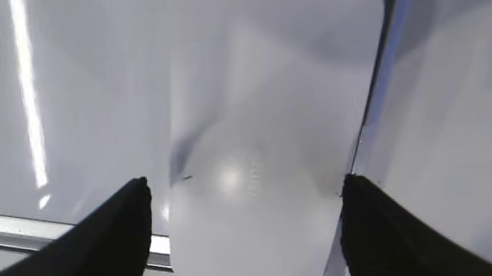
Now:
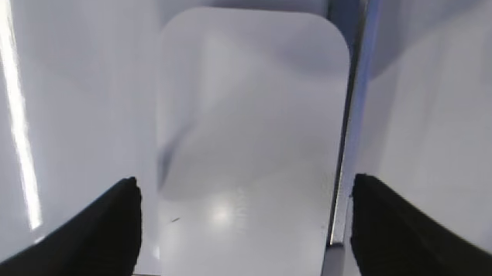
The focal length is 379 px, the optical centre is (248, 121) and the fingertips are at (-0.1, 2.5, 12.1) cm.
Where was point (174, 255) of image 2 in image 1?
[184, 224]
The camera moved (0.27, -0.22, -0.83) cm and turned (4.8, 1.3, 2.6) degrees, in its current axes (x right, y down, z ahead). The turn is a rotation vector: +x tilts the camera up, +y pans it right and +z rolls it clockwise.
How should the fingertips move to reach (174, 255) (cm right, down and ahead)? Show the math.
In image 1: (184, 224)
Lens distortion: small
Corrected for the turn = (184, 224) rotated by (-4.8, -1.3, -2.6) degrees = (179, 263)
Parallax in y = 263 − 255 = 8 px, too small to triangulate
Estimated depth ≈ 14.3 cm
Right of the camera = (x − centre x) × depth ÷ focal length = (174 − 248) × 14.3 ÷ 379 = -2.8 cm
Down from the camera = (y − centre y) × depth ÷ focal length = (255 − 121) × 14.3 ÷ 379 = 5.1 cm
Offset = (right, down, depth) − fingertips = (-2.8, 5.1, 14.3) − (-0.1, 2.5, 12.1) = (-2.7, 2.6, 2.2) cm
Between the fingers? no
